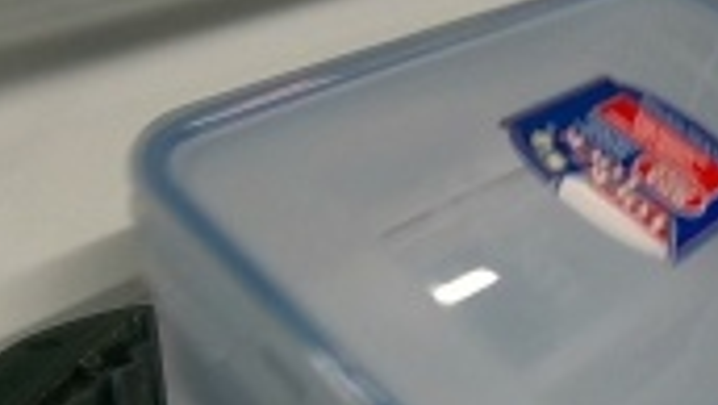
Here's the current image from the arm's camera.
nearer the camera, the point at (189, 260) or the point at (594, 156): the point at (189, 260)
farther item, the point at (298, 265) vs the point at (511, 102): the point at (511, 102)
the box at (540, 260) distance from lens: 17.5 cm
